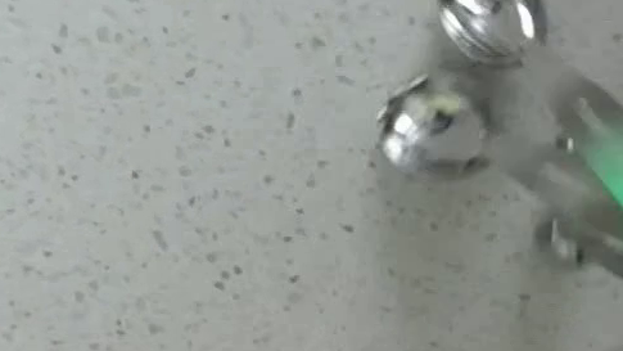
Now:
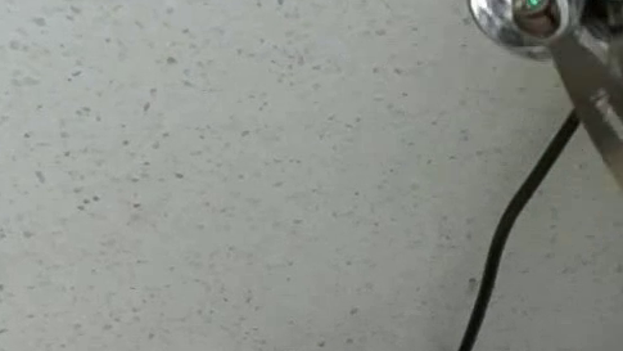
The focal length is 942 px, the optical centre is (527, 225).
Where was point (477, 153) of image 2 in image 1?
out of view
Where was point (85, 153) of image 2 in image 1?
[215, 199]
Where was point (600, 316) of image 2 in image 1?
out of view
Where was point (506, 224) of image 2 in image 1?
out of view
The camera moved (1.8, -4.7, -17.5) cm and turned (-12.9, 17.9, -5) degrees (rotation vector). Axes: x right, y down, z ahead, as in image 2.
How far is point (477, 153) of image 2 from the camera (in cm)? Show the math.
In image 1: out of view, so can't triangulate
Depth ≈ 48.5 cm
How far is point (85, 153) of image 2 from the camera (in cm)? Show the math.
In image 1: (215, 199)
Lens distortion: small
Corrected for the turn = (215, 199) rotated by (12.9, -17.9, 5) degrees = (-171, -93)
Disparity in x = -171 - 85 = -256 px
Pixels from centre = -171 - 527 = -698 px
Depth = (focal length * move right - pixels from centre * move ahead) / disparity = (942 * 1.8 - (-698) * (-17.5)) / (-256) = (1695.6 - 12215) / (-256) = -10519.4 / (-256) = 41.1 cm
